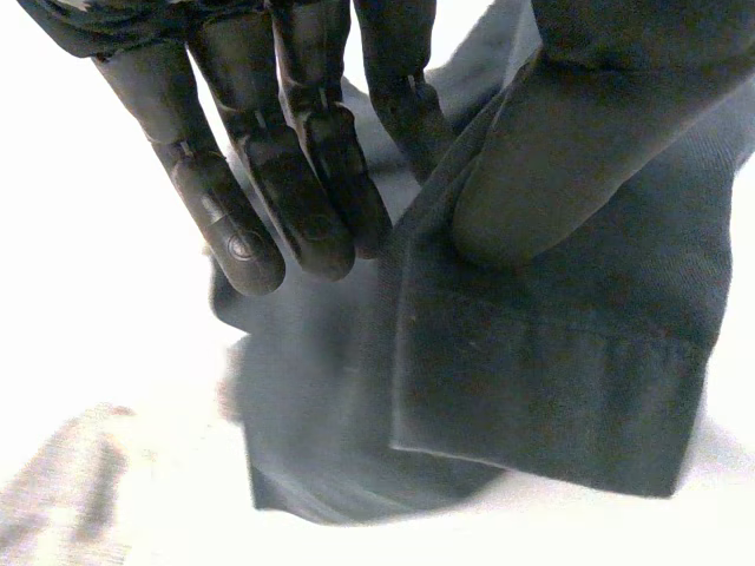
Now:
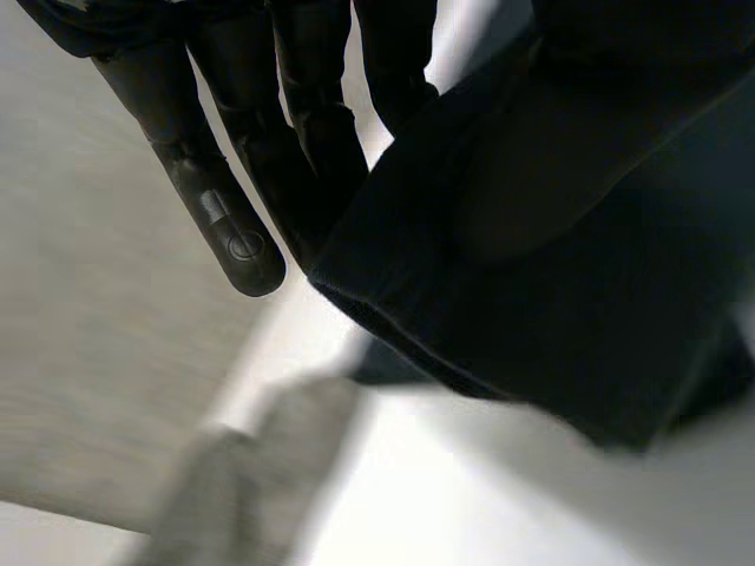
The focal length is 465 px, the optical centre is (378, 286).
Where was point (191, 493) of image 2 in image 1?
[51, 463]
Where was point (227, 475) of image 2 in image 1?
[93, 446]
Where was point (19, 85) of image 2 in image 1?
out of view
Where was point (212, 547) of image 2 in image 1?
[62, 524]
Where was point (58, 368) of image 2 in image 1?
out of view
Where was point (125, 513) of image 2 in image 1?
out of view
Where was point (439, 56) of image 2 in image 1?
hidden
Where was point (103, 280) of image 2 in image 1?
out of view
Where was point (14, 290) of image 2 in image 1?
out of view
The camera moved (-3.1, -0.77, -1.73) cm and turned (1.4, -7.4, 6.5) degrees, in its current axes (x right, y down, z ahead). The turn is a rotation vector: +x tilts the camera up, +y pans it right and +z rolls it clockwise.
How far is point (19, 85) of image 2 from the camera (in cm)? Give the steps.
Same point in image 1: out of view, so can't triangulate
Depth by eye ≈ 53.5 cm
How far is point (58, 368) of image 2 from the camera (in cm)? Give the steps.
Same point in image 1: out of view, so can't triangulate
Depth by eye ≈ 58.8 cm
